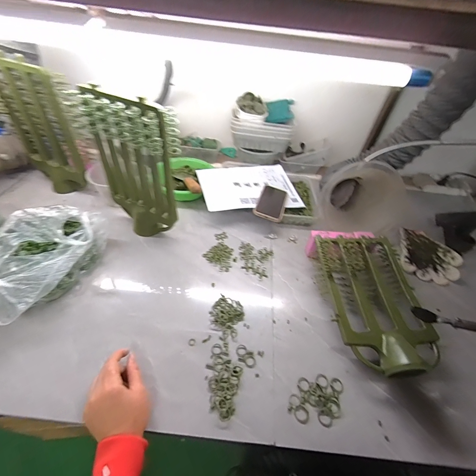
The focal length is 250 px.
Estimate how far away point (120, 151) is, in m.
0.542
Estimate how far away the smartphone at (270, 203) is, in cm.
73.4
